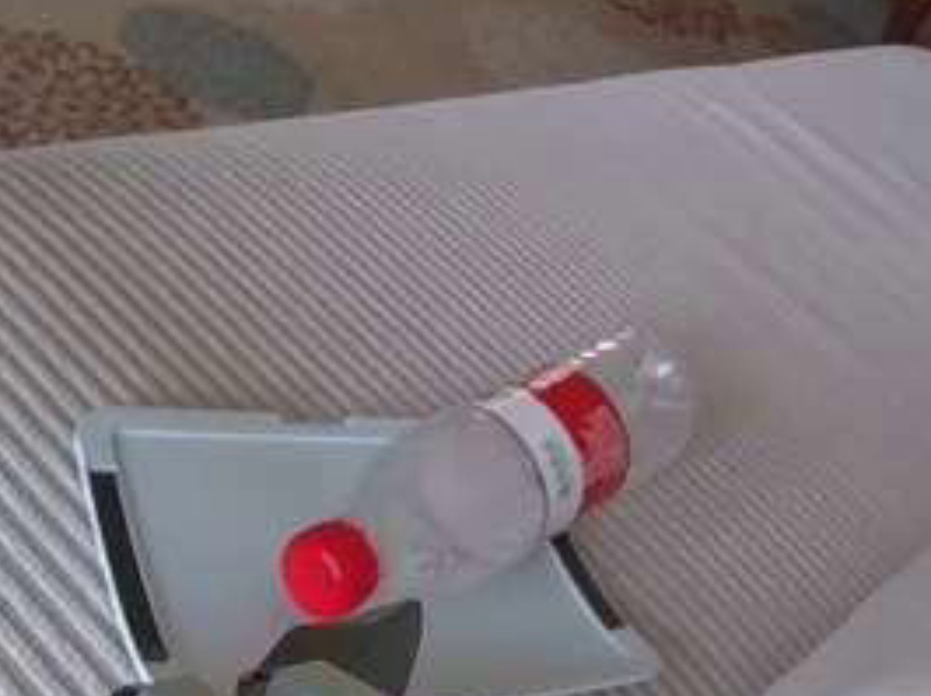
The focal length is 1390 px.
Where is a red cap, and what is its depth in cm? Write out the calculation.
Location: (327, 564)
Opposite edges: (295, 603), (365, 534)
Size in pixels = √((365 - 295)² + (603 - 534)²) = 98 px
Actual size ≈ 3.2 cm
Distance = focal length · actual size / size in pixels = 1390 · 3.2 / 98 = 45.4 cm
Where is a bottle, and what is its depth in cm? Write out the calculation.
Location: (484, 484)
Opposite edges: (451, 410), (524, 557)
Size in pixels = √((524 - 451)² + (557 - 410)²) = 164 px
Actual size ≈ 6.2 cm
Distance = focal length · actual size / size in pixels = 1390 · 6.2 / 164 = 52.5 cm
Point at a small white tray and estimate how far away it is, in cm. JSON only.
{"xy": [194, 494], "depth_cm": 49.9}
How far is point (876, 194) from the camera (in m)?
1.10
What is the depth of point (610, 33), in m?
2.44
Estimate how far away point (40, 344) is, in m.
0.54
